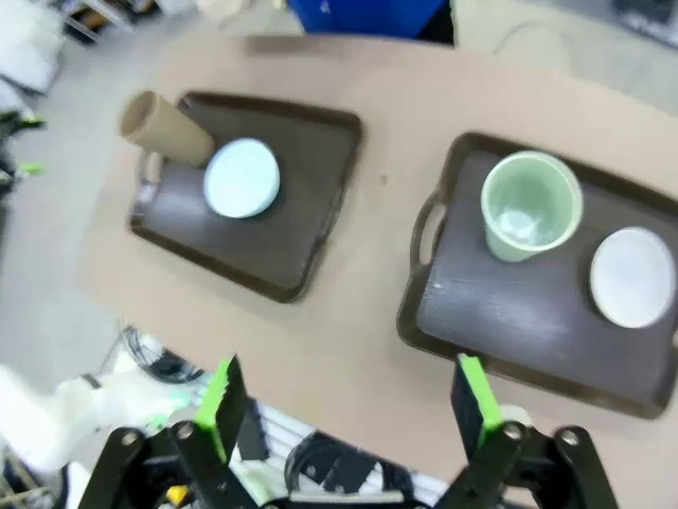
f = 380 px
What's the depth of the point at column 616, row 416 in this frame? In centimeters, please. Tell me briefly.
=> Roughly 38.3 centimetres.
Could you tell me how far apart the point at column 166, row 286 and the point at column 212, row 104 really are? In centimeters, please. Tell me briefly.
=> Around 33.8 centimetres.
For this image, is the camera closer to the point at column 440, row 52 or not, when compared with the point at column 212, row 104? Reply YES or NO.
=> YES
